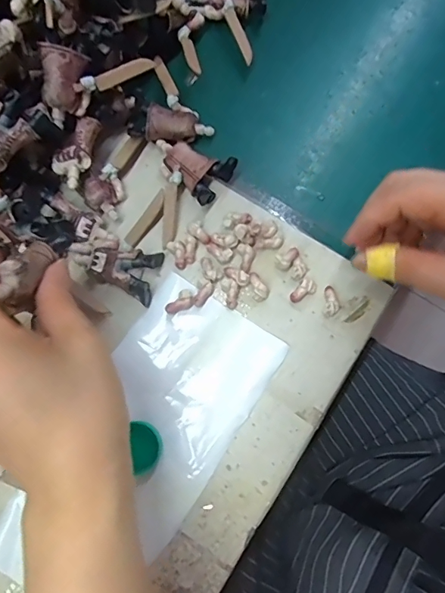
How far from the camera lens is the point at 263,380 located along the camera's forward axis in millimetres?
289

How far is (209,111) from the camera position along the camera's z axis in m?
0.33

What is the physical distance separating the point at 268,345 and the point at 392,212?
0.11 metres

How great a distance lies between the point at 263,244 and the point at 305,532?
0.27m

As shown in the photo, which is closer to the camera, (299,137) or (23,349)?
(23,349)

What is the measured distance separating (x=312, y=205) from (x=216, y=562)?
246mm

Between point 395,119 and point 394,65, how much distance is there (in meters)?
0.04

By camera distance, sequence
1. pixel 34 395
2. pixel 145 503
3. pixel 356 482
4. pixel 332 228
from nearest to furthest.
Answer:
pixel 34 395
pixel 145 503
pixel 332 228
pixel 356 482

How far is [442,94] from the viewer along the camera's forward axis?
331 mm

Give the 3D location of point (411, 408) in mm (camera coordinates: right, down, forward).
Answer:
(184, 109, 423)

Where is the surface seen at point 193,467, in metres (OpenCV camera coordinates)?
(-0.019, 0.110, 0.278)

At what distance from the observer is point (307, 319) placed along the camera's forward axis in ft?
0.98

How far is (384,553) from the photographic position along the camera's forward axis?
0.34 meters

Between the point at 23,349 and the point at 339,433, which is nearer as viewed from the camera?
the point at 23,349

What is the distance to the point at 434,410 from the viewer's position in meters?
0.41

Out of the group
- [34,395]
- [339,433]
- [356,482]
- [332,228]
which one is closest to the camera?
[34,395]

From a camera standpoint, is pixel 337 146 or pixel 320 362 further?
pixel 337 146

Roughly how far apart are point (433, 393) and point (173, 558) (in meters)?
0.30

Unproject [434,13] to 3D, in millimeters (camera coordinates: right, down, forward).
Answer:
(168, -224, 343)

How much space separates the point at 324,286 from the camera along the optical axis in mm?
301

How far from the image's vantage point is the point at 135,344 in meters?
0.29

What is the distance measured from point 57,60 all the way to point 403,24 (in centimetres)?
26.8

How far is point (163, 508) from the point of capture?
0.27 m
